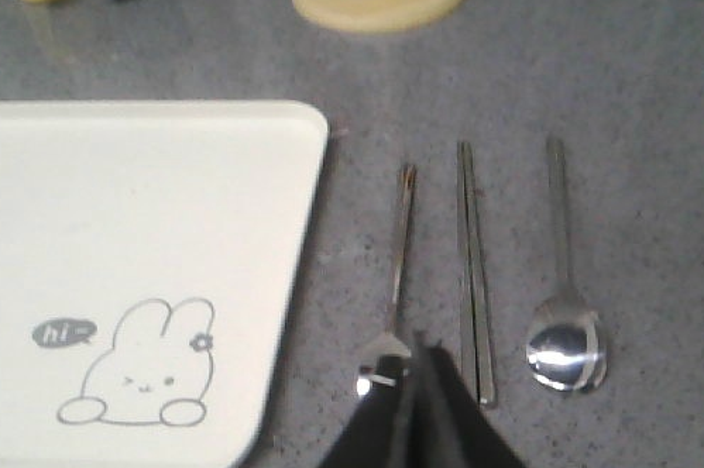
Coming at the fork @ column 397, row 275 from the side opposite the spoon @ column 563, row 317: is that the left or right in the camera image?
left
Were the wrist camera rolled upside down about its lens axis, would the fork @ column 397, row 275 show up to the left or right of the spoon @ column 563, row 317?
right
